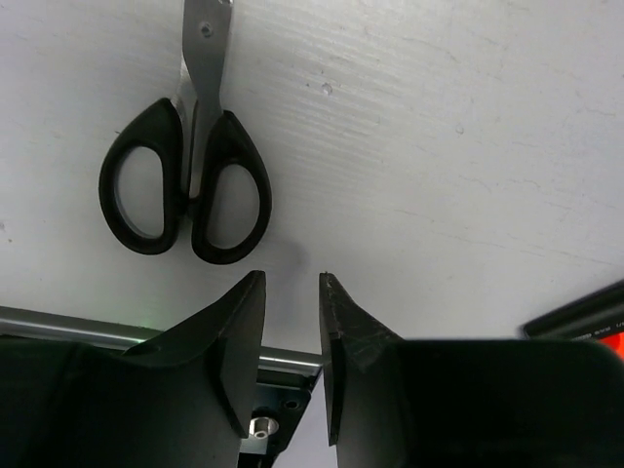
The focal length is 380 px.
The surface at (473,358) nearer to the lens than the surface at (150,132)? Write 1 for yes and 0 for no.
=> 1
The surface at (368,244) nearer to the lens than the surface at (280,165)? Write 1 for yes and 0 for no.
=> 0
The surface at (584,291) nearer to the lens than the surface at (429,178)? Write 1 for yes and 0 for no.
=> 0
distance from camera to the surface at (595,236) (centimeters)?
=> Somewhere near 18.0 centimetres.
